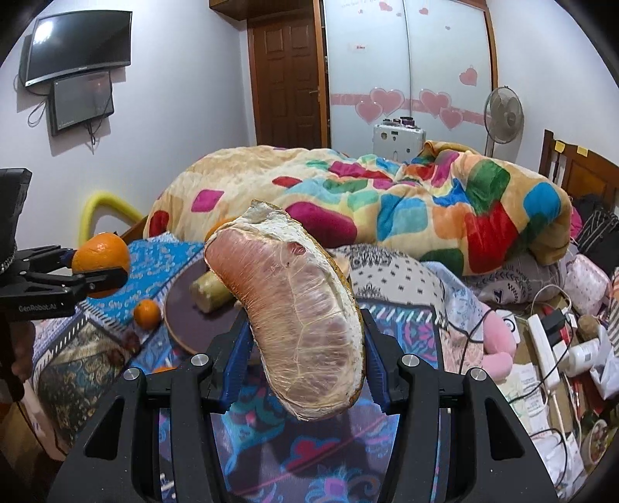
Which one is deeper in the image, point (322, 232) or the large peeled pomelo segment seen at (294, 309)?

Point (322, 232)

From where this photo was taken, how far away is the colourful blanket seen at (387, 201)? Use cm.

51.6 centimeters

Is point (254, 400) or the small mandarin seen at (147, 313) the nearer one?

Point (254, 400)

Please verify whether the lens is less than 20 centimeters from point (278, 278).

Yes

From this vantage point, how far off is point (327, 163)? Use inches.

34.9 inches

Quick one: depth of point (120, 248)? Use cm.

16.8 centimeters

